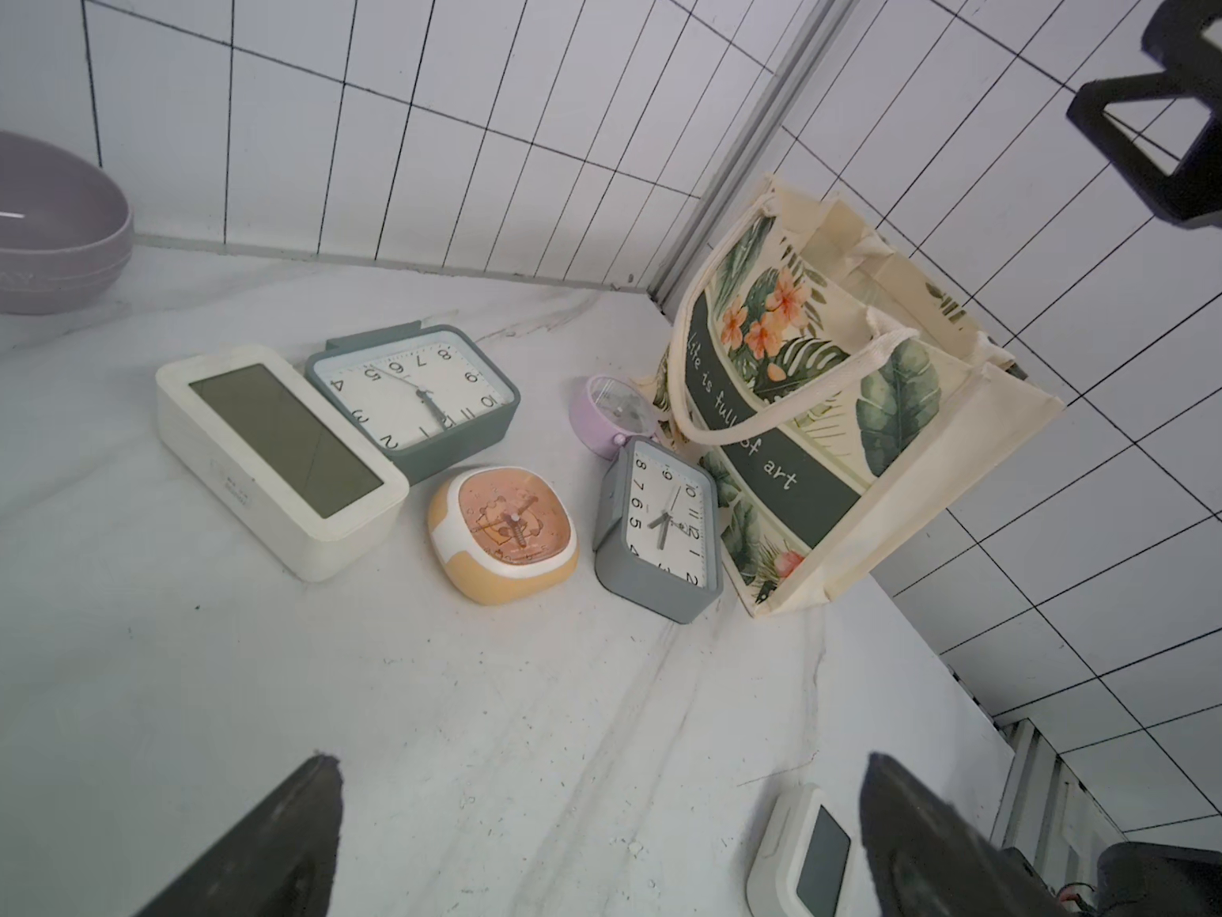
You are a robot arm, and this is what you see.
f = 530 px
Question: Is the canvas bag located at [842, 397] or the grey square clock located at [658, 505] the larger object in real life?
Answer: canvas bag

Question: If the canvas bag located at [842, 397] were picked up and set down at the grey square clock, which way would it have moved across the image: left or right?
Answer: left

